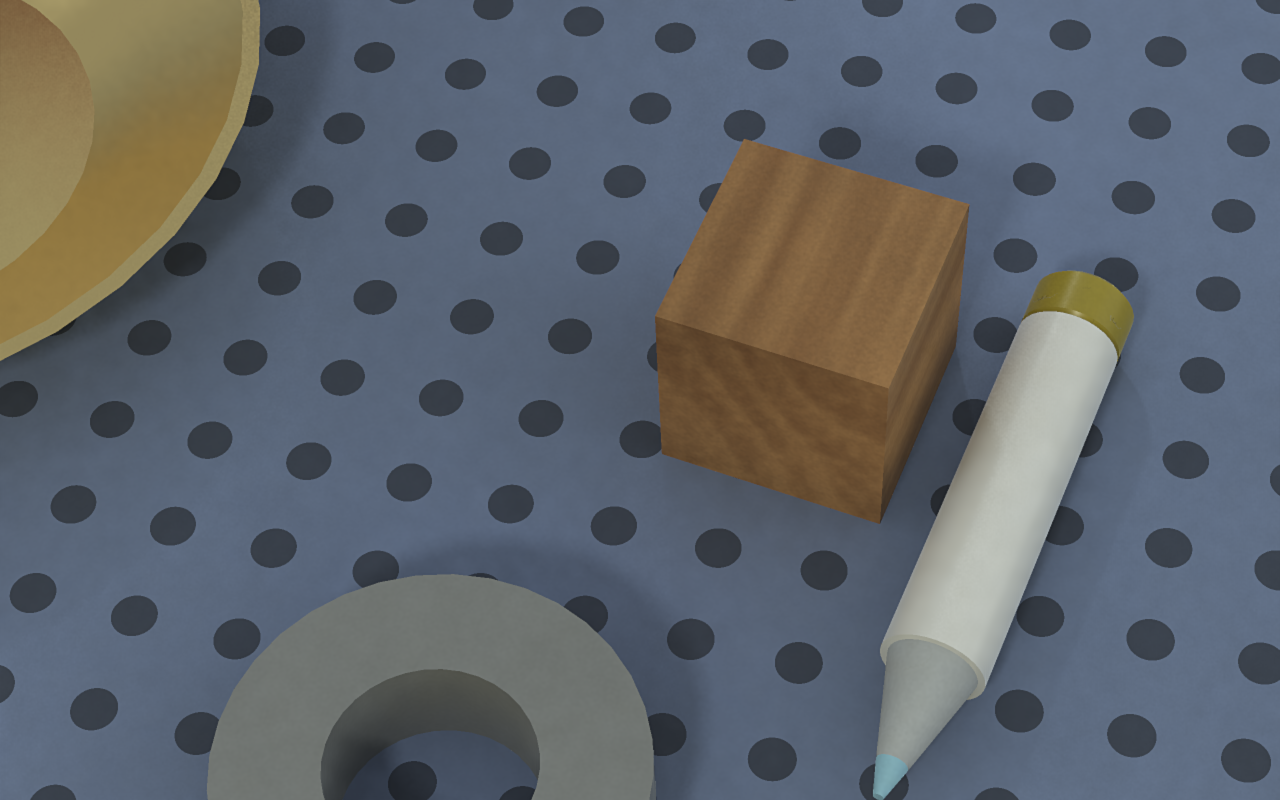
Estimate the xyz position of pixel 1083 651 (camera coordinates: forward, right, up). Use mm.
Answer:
(442, 69, -39)

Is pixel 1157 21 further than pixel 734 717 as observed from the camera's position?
Yes

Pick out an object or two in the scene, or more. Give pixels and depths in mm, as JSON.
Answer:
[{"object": "marker", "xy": [997, 513], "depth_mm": 437}]

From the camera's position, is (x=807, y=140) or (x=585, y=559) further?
(x=807, y=140)

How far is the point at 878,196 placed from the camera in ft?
1.47

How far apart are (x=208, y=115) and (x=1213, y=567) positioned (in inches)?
7.23

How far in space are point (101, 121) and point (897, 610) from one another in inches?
6.81

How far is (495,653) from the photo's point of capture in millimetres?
423

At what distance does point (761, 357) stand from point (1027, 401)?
0.05 m

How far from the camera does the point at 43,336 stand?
45.4cm

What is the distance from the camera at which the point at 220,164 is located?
473mm

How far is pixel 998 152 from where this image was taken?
1.641 ft

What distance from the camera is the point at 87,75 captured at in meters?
0.51

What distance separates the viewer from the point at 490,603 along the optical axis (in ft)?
1.41

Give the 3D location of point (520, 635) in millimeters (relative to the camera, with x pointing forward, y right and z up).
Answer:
(425, -18, -35)

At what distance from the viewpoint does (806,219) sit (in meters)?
0.45

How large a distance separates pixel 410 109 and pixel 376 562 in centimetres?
9.6

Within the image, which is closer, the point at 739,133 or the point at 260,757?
the point at 260,757
